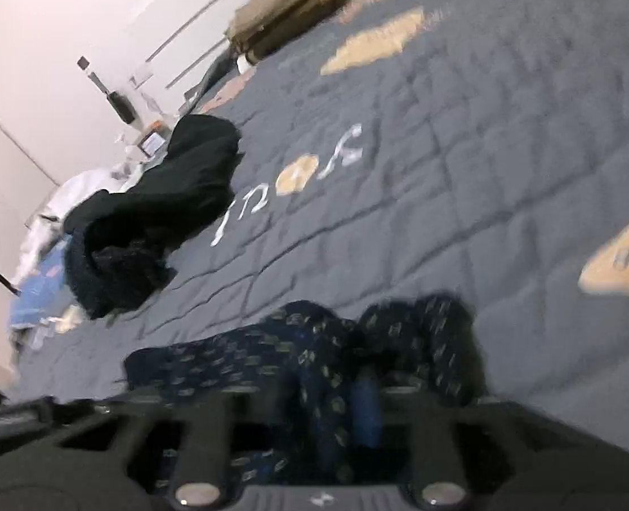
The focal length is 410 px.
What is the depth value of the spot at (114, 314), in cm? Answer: That's 51.7 centimetres.
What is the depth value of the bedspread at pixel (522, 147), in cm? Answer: That's 24.9 centimetres.
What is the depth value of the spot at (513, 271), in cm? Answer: That's 19.7 centimetres.
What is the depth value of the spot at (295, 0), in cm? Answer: That's 111.6 centimetres.
